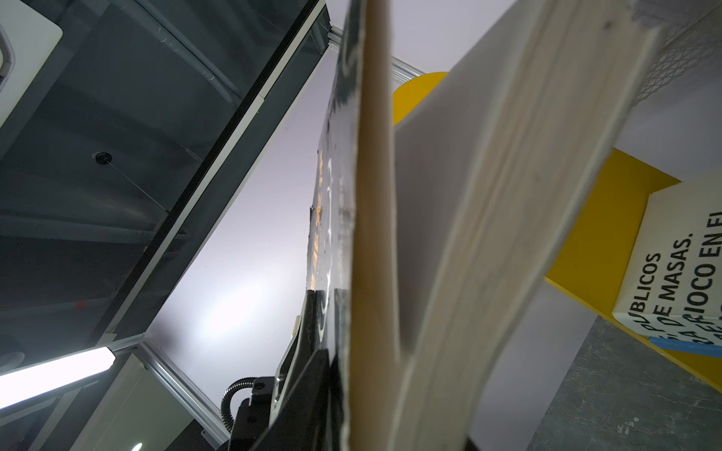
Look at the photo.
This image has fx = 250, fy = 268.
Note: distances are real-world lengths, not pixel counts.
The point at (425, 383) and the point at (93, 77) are 260 cm apart.
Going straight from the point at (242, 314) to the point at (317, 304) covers 65 cm.
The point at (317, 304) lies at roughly 17 cm from the camera.
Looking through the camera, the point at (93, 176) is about 189 cm away.
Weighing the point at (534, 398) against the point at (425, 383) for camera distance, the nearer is the point at (425, 383).
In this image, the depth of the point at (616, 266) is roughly 29 cm.
